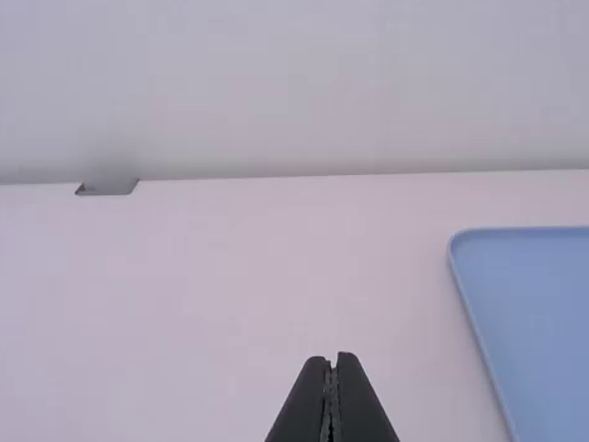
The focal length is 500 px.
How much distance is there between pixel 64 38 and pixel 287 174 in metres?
0.28

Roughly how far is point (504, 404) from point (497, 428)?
1.4cm

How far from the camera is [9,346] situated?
37.7cm

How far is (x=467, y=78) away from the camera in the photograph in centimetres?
53.6

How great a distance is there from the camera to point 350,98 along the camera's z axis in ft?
1.82

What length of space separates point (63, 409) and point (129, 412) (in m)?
0.04

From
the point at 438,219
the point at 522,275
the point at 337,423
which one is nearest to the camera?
the point at 337,423

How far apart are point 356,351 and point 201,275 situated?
0.511 feet

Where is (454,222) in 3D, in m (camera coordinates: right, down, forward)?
(0.159, 0.001, 0.480)

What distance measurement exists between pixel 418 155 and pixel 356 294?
251 mm

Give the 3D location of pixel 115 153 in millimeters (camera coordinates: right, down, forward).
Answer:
(-213, -81, 600)

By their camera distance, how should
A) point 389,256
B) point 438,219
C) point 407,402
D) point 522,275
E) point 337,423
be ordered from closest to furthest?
point 337,423
point 407,402
point 522,275
point 389,256
point 438,219

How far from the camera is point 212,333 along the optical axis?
37.7cm

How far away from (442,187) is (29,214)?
17.37 inches

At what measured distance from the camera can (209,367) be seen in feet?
1.15

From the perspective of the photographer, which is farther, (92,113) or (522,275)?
(92,113)

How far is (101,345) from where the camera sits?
1.225 ft

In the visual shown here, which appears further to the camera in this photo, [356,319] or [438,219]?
[438,219]

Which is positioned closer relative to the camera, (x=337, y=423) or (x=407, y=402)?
(x=337, y=423)

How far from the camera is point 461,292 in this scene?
383 millimetres

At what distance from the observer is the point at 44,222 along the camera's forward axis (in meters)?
0.52

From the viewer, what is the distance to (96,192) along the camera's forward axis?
0.57 meters

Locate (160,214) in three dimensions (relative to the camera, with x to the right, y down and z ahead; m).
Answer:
(-0.137, -0.007, 0.520)
